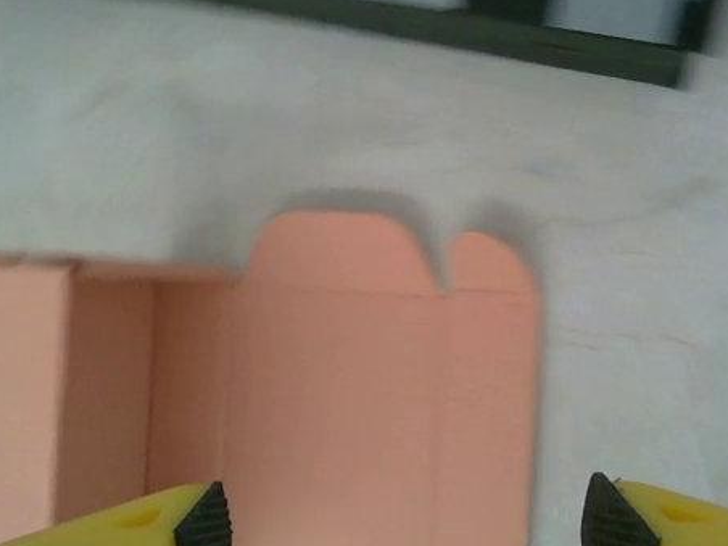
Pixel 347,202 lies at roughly 12 inches from the camera.
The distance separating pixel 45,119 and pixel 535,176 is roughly 10 inches.
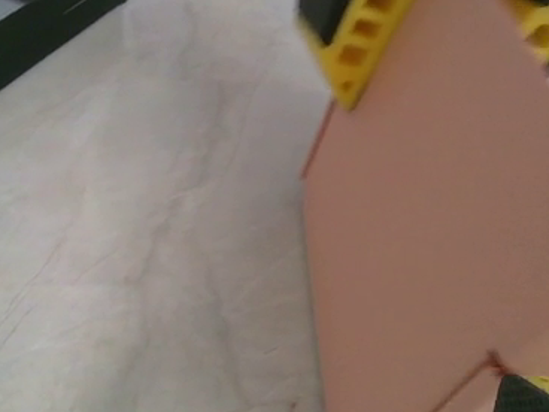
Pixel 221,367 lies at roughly 9 inches from the camera.
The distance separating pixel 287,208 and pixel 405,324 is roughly 5 inches.
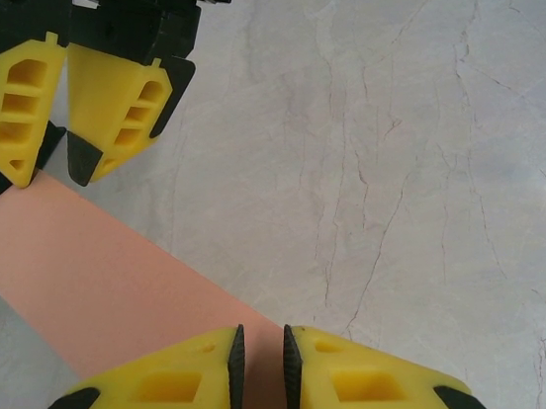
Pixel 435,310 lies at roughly 8 inches from the camera.
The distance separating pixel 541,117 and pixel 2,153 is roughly 11 inches.
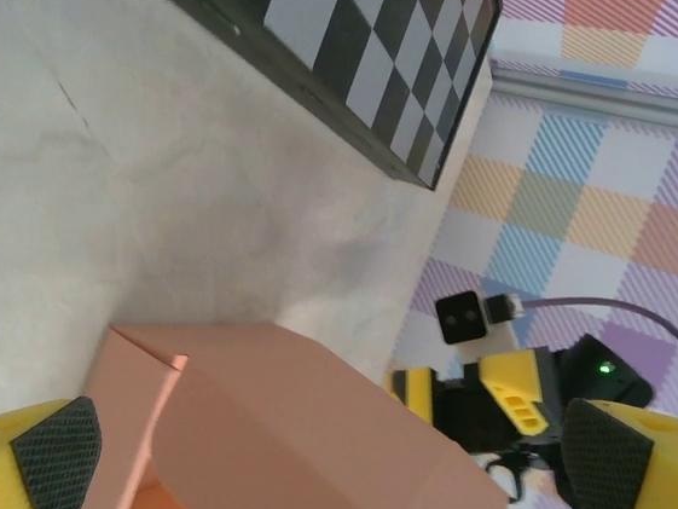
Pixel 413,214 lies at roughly 22 inches from the camera.
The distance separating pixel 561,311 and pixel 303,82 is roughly 24 inches.
